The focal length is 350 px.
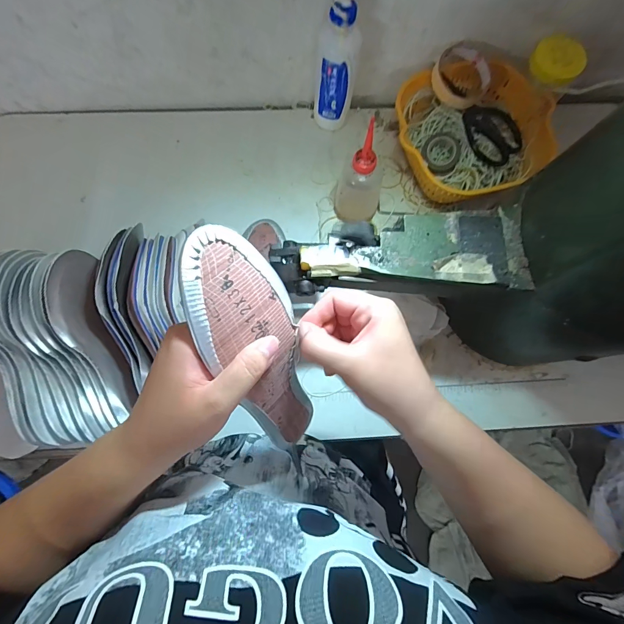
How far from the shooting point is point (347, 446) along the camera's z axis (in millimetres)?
504

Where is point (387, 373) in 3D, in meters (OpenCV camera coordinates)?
(0.054, 0.044, 0.246)

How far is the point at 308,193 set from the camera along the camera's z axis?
0.547m

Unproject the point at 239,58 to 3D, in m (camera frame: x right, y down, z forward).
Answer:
(-0.104, -0.360, 0.491)

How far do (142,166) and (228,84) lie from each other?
0.594 ft

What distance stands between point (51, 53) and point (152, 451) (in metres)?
0.552

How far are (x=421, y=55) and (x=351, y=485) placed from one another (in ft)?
1.903

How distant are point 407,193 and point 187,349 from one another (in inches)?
17.54

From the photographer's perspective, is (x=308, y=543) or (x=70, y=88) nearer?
(x=308, y=543)

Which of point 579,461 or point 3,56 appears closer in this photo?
point 3,56

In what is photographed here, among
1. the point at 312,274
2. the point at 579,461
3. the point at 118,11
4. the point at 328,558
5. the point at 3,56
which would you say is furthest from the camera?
the point at 579,461

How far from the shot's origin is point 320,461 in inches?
15.81

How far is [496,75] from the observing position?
51.3 centimetres

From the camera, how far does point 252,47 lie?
0.476 meters

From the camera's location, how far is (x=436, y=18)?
45.6cm

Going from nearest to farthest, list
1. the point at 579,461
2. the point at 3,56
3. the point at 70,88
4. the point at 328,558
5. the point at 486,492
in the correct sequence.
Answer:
1. the point at 328,558
2. the point at 486,492
3. the point at 3,56
4. the point at 70,88
5. the point at 579,461

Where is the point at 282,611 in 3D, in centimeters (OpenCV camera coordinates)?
(-1.6, 16.7, 19.2)

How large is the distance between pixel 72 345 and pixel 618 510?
5.153 ft

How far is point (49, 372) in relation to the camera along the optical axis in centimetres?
42.6

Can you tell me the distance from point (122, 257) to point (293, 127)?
340 mm

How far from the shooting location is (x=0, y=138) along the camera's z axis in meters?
0.526

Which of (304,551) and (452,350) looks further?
(452,350)

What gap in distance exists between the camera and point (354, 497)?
14.15 inches
